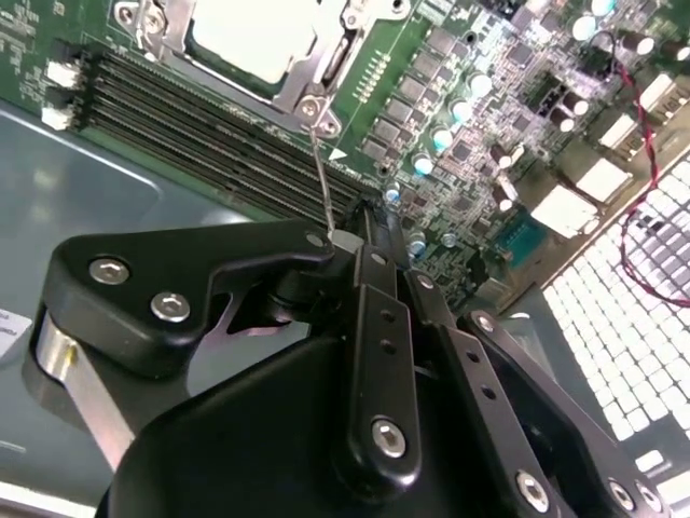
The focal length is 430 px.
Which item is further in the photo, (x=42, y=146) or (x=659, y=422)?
(x=42, y=146)

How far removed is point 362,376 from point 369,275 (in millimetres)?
41

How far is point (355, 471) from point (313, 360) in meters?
0.026

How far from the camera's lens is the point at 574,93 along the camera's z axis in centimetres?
17.7

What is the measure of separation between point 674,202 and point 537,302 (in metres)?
0.067

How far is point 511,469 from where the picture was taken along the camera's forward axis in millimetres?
68

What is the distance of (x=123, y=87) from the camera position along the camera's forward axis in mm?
188

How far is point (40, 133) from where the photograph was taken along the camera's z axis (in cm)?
19.6

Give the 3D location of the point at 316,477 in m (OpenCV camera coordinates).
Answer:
(-0.004, 0.032, 0.062)

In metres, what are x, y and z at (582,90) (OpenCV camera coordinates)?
(0.102, -0.071, 0.181)

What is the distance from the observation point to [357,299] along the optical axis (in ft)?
0.322

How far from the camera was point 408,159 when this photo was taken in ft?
0.670

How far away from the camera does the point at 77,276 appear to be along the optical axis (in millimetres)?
70

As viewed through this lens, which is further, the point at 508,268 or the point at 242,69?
the point at 508,268

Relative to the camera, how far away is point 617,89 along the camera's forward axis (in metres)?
0.180

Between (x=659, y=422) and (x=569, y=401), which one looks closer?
(x=569, y=401)

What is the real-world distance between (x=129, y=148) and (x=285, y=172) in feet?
0.250
